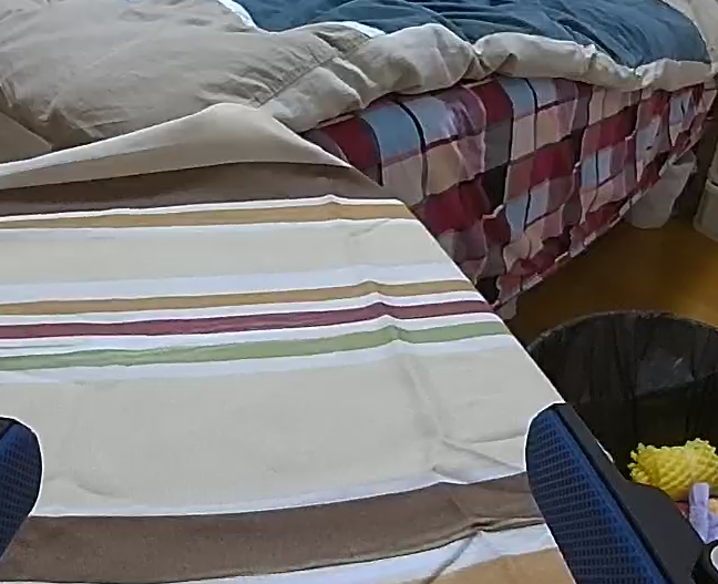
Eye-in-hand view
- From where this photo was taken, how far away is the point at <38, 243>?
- I'd say 38.4 cm.
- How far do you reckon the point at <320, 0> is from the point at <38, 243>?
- It's about 52.9 cm.
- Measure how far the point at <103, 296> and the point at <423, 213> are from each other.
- Looks like 46.1 cm.
